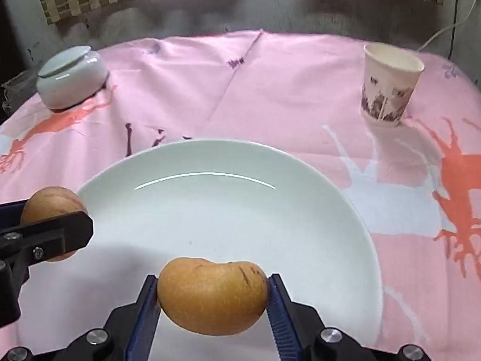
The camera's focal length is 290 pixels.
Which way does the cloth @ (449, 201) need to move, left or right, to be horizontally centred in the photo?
left

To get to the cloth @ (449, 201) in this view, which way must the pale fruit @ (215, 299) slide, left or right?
right

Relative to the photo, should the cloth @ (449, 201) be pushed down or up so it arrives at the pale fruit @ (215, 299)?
down

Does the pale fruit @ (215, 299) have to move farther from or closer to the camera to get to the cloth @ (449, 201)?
farther

